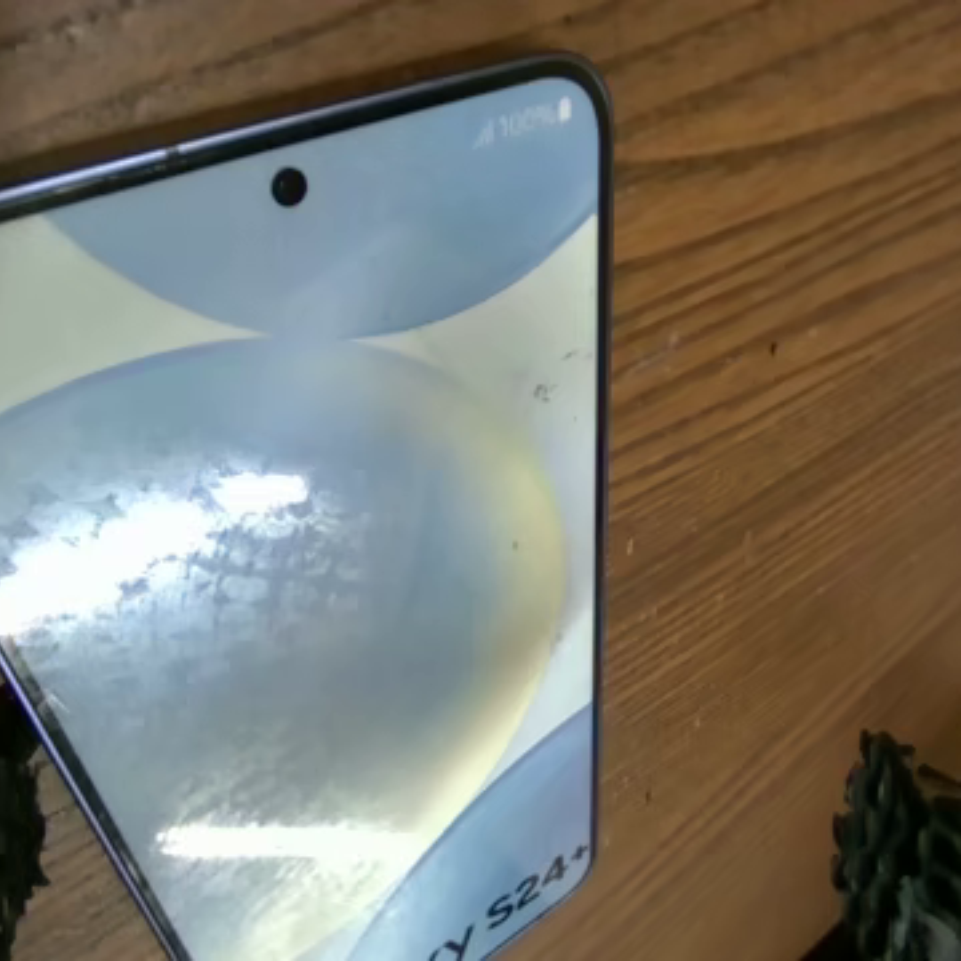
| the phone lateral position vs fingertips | Left 0.021 meters. |
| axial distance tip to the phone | 0.009 meters. |
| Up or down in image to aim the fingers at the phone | Up. |
